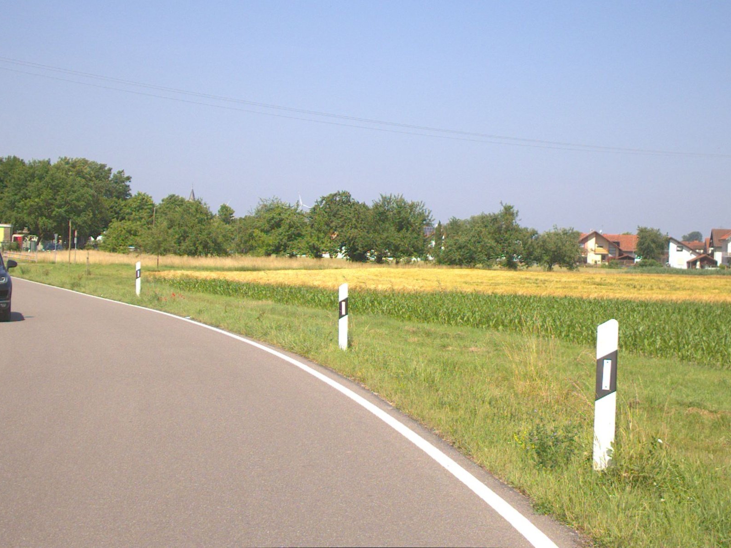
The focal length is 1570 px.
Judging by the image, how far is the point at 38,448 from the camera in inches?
473

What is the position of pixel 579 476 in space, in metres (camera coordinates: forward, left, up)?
(9.36, -1.28, -1.20)

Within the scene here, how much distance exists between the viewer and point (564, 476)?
998 centimetres

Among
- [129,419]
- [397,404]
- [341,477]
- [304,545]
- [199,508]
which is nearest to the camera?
[304,545]

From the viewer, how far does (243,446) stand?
12.0 metres

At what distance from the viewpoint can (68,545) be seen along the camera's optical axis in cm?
806

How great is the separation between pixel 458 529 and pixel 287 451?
3.42 m

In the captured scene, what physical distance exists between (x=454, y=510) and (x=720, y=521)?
161 centimetres

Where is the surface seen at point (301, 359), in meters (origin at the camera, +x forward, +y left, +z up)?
(21.53, 0.87, -1.17)

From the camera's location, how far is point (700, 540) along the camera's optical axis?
7768 millimetres

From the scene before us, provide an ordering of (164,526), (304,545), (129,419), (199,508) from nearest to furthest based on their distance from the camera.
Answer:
(304,545) < (164,526) < (199,508) < (129,419)

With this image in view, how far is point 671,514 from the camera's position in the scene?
827 cm

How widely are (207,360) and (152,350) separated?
2194 millimetres

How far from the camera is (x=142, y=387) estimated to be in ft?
57.1

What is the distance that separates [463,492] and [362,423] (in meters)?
4.00

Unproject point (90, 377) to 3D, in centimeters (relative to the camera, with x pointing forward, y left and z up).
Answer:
(1868, 329, -123)

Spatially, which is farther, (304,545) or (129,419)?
(129,419)

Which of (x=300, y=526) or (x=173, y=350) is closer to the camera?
(x=300, y=526)

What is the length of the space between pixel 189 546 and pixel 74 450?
4136 mm

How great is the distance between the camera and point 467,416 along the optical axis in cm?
1421

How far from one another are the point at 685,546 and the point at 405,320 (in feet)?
131

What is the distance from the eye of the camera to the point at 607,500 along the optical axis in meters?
8.63

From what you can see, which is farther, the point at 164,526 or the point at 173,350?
the point at 173,350
